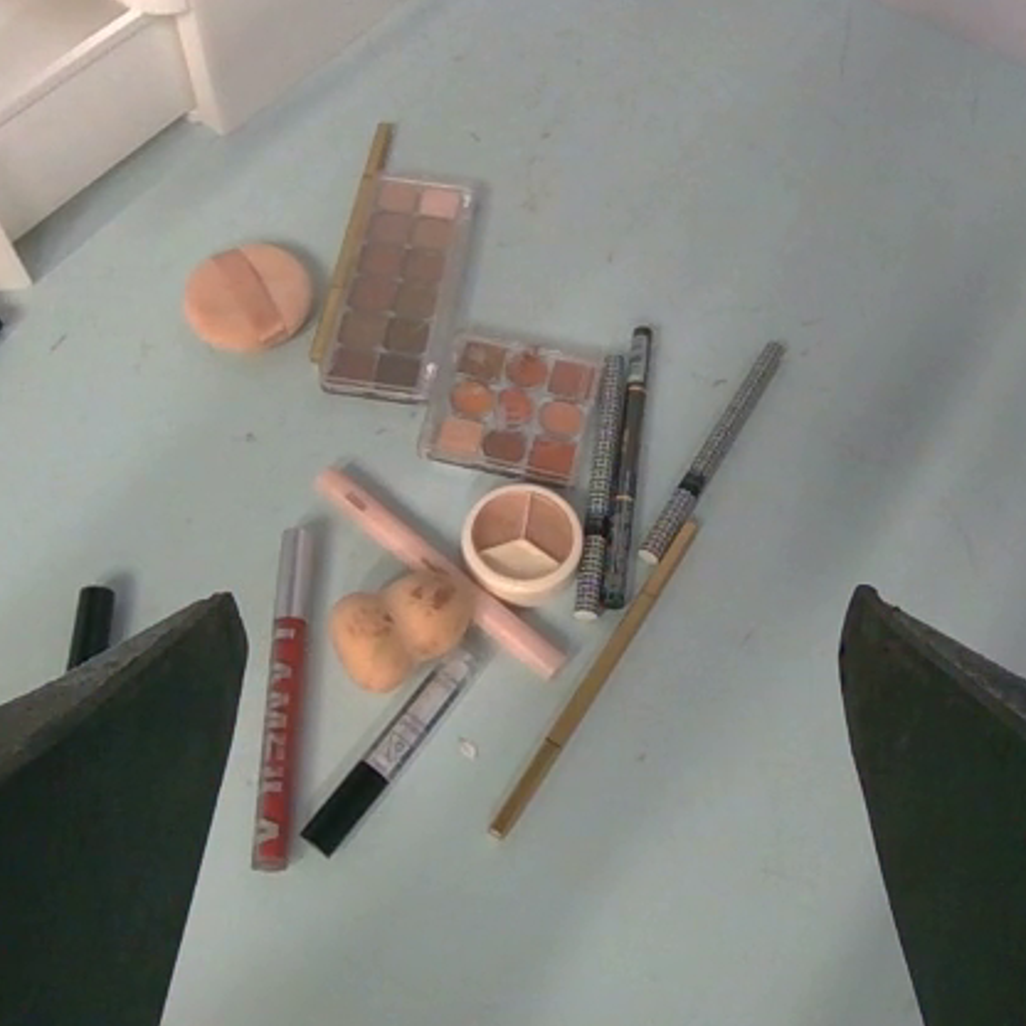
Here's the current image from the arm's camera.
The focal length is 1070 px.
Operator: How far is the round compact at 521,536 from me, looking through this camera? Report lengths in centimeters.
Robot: About 43.5 cm
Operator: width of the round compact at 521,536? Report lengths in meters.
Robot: About 0.050 m
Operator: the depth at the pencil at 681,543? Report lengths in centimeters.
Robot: About 44.7 cm
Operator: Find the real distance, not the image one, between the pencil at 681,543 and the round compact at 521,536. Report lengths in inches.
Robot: About 2.7 in
